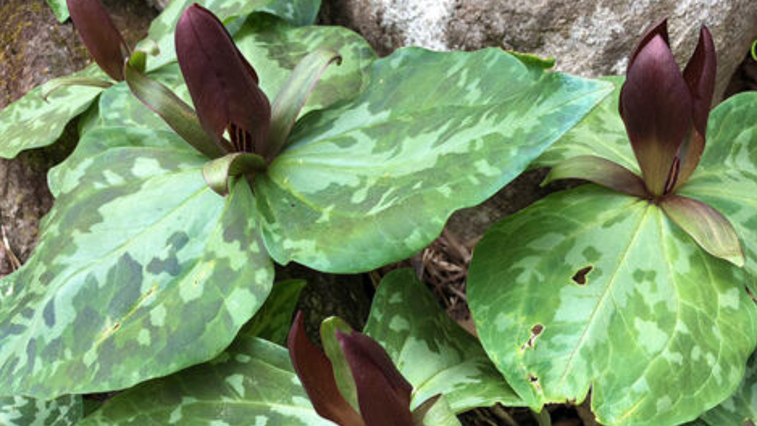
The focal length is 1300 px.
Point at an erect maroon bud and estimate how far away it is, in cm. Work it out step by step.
Pixel: (667, 107)
Endpoints: (660, 194), (665, 21)
Span in the image = √((665 - 660)² + (194 - 21)²) = 173 px
Actual span ≈ 5.5 cm
Depth = focal length × actual span / span in the image = 1300 × 5.5 / 173 = 41.3 cm
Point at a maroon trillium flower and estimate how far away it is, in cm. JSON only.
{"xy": [363, 413], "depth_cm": 40.3}
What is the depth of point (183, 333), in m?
0.422
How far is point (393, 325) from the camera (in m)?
0.451
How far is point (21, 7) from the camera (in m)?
0.566
